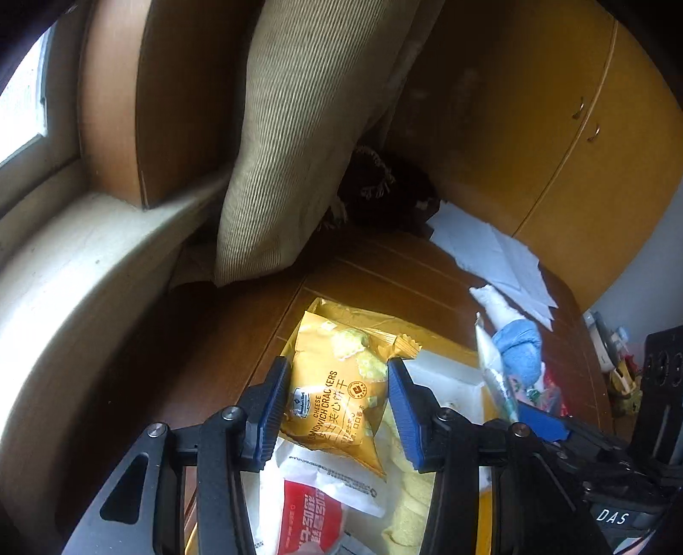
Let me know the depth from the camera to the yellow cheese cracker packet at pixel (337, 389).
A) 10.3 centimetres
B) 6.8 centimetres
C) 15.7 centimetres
A)
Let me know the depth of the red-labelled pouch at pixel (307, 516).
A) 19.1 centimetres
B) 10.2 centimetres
B)
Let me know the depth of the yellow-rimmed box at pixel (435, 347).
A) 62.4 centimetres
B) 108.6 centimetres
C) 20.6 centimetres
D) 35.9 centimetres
C)
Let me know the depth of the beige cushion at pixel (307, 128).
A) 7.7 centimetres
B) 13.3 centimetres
B)
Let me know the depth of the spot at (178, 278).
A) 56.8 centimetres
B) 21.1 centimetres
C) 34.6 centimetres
B)
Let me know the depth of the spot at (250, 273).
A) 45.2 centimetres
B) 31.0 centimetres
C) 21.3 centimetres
C)
